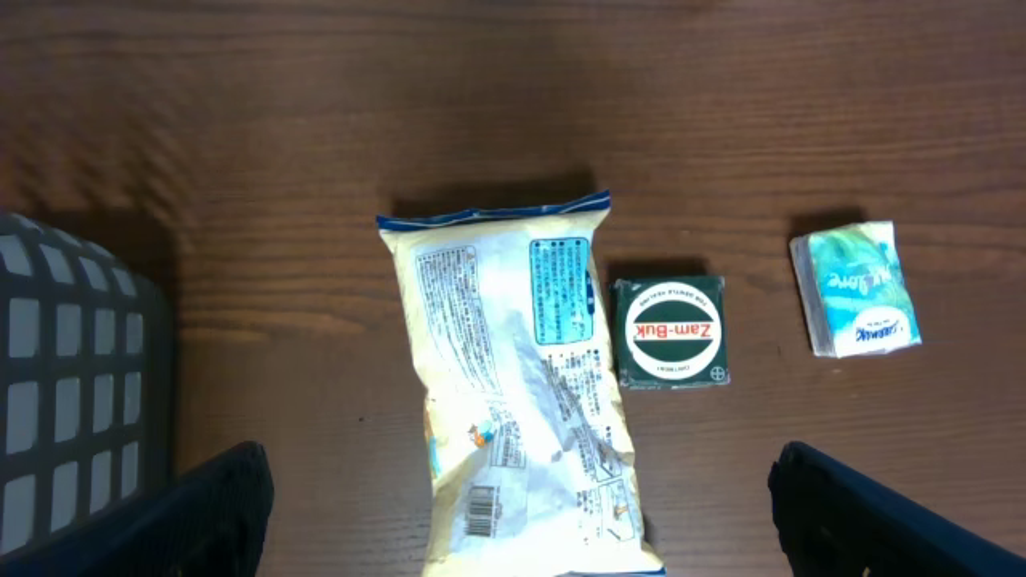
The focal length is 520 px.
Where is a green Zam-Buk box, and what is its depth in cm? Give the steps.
Location: (670, 322)
Opposite edges: (616, 336), (725, 330)
Size in pixels = √((725 - 616)² + (336 - 330)²) = 109 px
Physical size ≈ 6.2 cm
Distance from the camera = focal length · physical size / size in pixels = 520 · 6.2 / 109 = 29.6 cm
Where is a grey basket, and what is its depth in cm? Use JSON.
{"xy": [87, 342], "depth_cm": 23.5}
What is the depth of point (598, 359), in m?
0.29
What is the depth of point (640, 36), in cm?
34.3
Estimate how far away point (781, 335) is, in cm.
32.1
